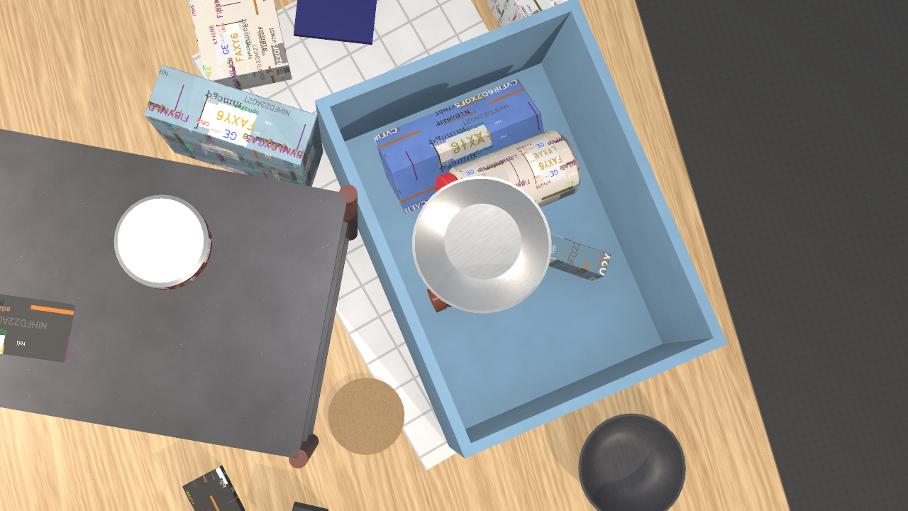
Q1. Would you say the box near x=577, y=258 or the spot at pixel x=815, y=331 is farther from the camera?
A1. the spot at pixel x=815, y=331

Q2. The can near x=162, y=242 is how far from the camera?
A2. 1.12 m

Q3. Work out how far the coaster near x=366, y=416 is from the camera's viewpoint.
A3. 1.46 m

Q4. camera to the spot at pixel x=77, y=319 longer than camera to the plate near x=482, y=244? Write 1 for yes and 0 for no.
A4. 0

